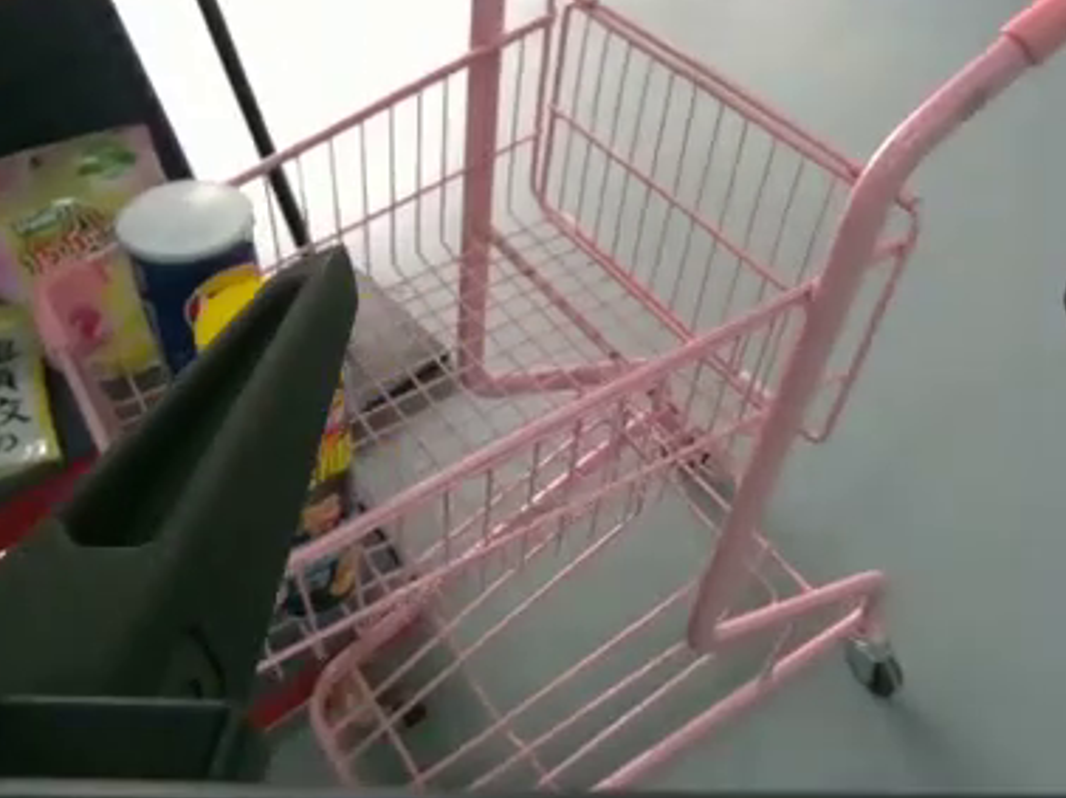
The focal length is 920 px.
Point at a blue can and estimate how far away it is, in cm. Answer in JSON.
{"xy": [190, 221], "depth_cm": 47.9}
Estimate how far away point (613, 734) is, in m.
1.018
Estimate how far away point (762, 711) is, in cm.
109.4
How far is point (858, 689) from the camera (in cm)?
111.2
